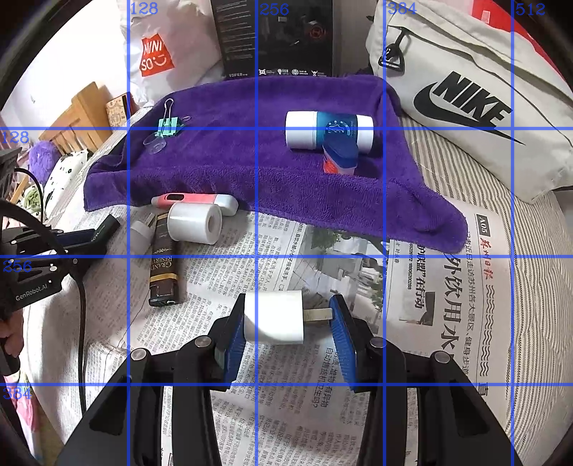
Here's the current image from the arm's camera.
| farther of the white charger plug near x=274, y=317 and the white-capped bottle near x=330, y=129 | white-capped bottle |
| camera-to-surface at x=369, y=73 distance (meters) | 0.280 |
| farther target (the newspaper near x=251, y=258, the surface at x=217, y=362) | newspaper near x=251, y=258 |
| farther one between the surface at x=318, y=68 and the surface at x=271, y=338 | surface at x=318, y=68 |
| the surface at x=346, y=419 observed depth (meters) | 0.088 |
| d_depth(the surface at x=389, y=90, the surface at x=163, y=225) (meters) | 0.044 |
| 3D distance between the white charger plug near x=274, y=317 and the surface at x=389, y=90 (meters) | 0.273 |
